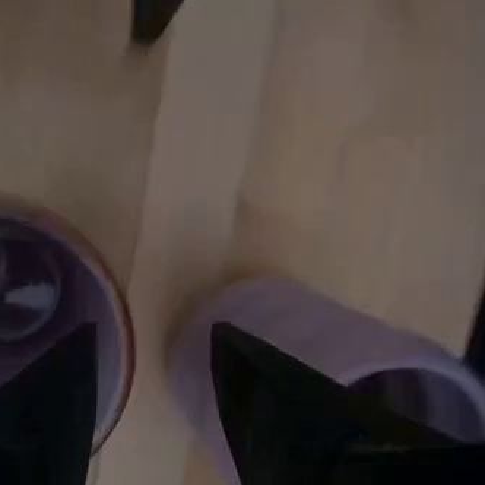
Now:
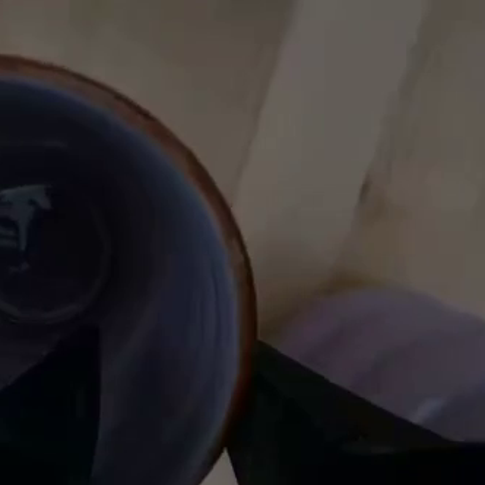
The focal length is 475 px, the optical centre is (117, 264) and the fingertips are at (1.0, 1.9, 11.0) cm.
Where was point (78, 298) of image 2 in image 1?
[40, 318]
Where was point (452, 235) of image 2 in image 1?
[313, 230]
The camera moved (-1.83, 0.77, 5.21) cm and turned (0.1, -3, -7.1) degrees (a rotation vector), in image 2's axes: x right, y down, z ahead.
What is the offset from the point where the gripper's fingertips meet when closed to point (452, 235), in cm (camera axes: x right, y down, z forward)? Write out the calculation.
In image 1: (313, 230)
Lens distortion: small
Corrected for the turn = (313, 230) rotated by (-0.1, 3, 7.1) degrees = (345, 257)
Shift in x = 345 − 452 = -107 px
Pixels from centre = 345 − 117 = 228 px
Depth = (focal length × move right − pixels from centre × move ahead) ÷ shift = (475 × (-1.83) − 228 × 5.21) ÷ (-107) = (-869.25 − 1187.88) ÷ (-107) = -2057.13 ÷ (-107) = 19.2 cm
Right of the camera ≈ 13.7 cm
Down from the camera ≈ -1.2 cm
Offset = (right, down, depth) − fingertips = (13.7, -1.2, 19.2) − (1.0, 1.9, 11.0) = (12.7, -3.1, 8.2) cm
Between the fingers? no
